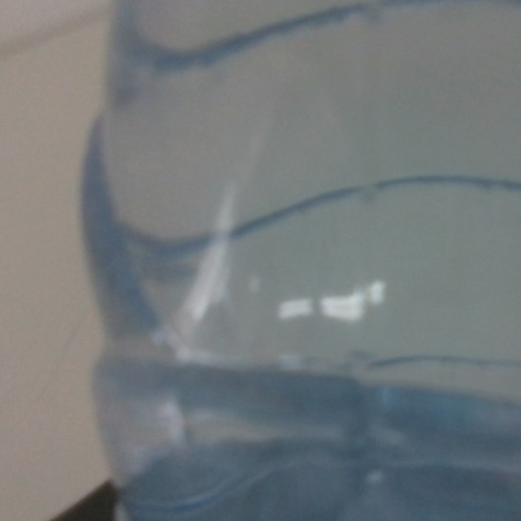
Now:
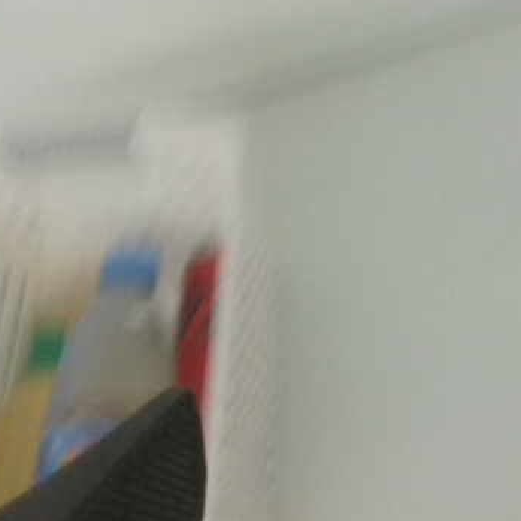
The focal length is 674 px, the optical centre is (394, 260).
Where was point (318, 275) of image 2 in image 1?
out of view
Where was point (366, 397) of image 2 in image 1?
out of view
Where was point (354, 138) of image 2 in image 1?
out of view
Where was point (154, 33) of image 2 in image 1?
out of view
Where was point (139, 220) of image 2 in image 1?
out of view
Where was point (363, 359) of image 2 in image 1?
out of view
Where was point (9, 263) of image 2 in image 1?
out of view
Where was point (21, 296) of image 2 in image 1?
out of view
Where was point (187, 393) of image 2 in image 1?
on the gripper
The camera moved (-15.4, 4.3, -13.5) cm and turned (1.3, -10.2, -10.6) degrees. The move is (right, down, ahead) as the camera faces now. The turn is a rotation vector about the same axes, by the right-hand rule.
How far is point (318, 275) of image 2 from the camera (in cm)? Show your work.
Same point in image 1: out of view, so can't triangulate
Depth: about 46.0 cm
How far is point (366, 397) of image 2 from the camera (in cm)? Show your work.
Same point in image 1: out of view, so can't triangulate
Depth: about 42.6 cm
